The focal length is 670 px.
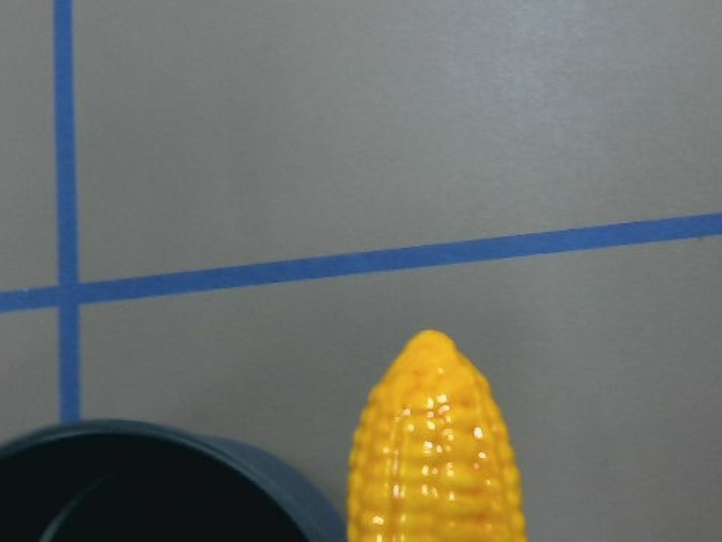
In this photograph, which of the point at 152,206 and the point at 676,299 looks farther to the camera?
the point at 152,206

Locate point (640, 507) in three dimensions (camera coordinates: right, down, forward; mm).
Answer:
(115, 97, 269)

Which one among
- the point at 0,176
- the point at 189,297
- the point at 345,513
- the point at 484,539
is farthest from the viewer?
the point at 0,176

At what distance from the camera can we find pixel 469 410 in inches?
5.36

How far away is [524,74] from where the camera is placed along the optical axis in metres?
0.311

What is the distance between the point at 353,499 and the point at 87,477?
17.0cm

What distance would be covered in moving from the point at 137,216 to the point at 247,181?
5.4 centimetres

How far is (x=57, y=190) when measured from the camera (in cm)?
32.1

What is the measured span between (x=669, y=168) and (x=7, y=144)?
30.9 cm

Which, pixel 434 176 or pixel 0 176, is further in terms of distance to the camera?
pixel 0 176

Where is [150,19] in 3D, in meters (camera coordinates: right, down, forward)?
(-0.103, -0.123, 0.335)

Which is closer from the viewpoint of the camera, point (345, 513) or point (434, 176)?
point (345, 513)

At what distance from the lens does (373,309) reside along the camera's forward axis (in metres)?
0.295

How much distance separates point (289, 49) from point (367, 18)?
40 millimetres

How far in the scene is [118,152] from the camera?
0.322 metres

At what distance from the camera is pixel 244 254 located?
12.06 inches

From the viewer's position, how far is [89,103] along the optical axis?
329 millimetres

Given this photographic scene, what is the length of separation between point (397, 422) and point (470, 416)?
1.5cm

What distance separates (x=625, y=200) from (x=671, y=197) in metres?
0.020

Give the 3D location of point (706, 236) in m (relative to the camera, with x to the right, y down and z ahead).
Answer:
(0.150, -0.015, 0.288)

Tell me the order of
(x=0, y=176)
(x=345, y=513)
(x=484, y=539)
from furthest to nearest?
(x=0, y=176) > (x=345, y=513) > (x=484, y=539)

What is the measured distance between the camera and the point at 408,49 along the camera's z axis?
319 mm

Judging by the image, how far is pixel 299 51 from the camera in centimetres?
32.4
